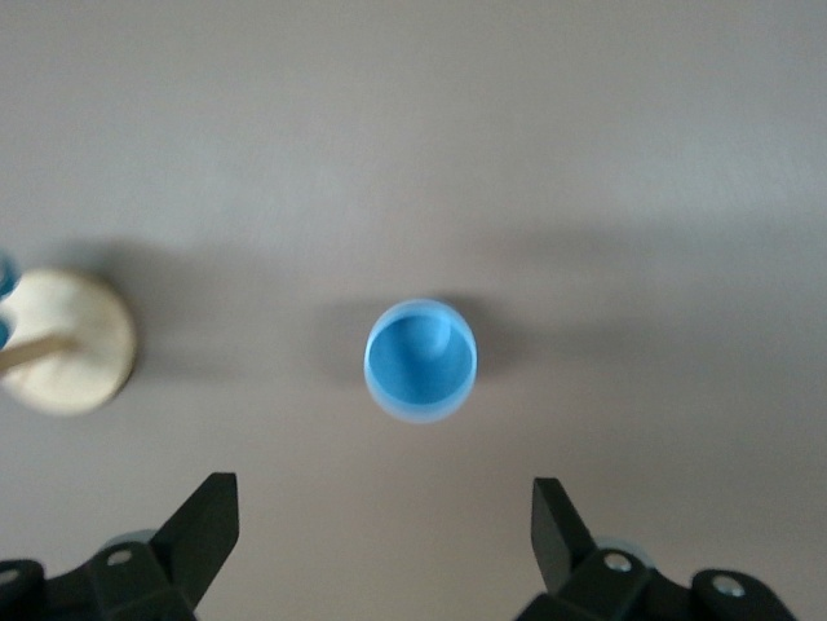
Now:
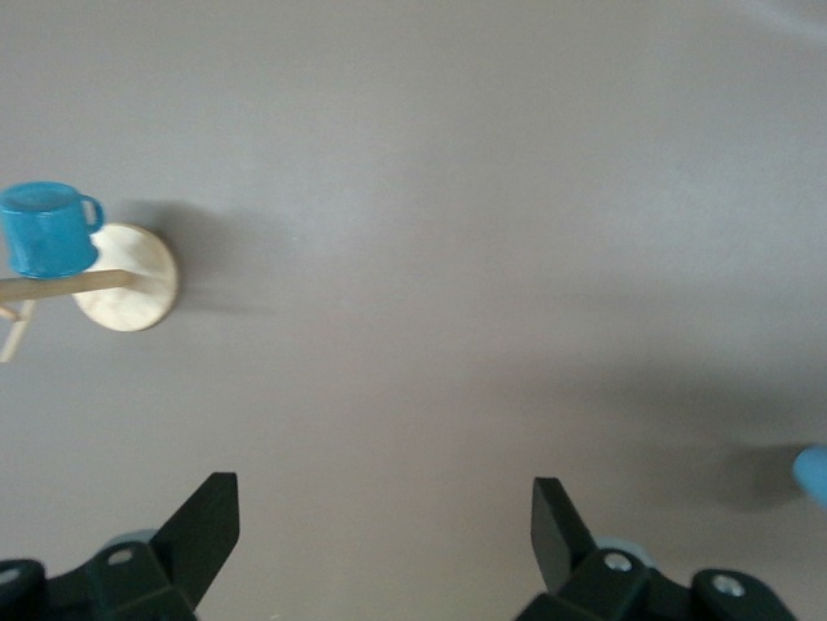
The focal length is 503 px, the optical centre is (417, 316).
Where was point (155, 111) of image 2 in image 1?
[79, 114]
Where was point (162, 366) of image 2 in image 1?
[126, 448]
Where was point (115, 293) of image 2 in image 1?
[51, 365]
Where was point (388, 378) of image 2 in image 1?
[420, 444]
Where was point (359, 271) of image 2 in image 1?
[374, 310]
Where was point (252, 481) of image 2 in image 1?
[256, 579]
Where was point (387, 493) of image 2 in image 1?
[427, 582]
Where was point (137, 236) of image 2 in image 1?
[74, 284]
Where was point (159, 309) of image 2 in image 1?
[113, 377]
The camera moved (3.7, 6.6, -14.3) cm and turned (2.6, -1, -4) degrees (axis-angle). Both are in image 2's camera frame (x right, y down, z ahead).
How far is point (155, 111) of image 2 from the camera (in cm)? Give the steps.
Match in image 1: (79, 114)
Lens distortion: small
Corrected for the turn = (79, 114) rotated by (-2.6, 1, 4) degrees = (111, 120)
Disparity in x = 111 - 155 = -44 px
Pixels from centre = 111 - 417 = -306 px
Depth = (focal length * move right - pixels from centre * move ahead) / disparity = (503 * 3.7 - (-306) * (-14.3)) / (-44) = (1861.1 - 4375.8) / (-44) = -2514.7 / (-44) = 57.2 cm
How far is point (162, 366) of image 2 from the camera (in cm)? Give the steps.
Match in image 1: (126, 448)
Lens distortion: small
Corrected for the turn = (126, 448) rotated by (-2.6, 1, 4) degrees = (125, 451)
Disparity in y = 451 - 366 = 85 px
Pixels from centre = 451 - 316 = 135 px
Depth = (focal length * move down - pixels from centre * move ahead) / disparity = (503 * 6.6 - 135 * (-14.3)) / 85 = (3319.8 - (-1930.5)) / 85 = 5250.3 / 85 = 61.8 cm
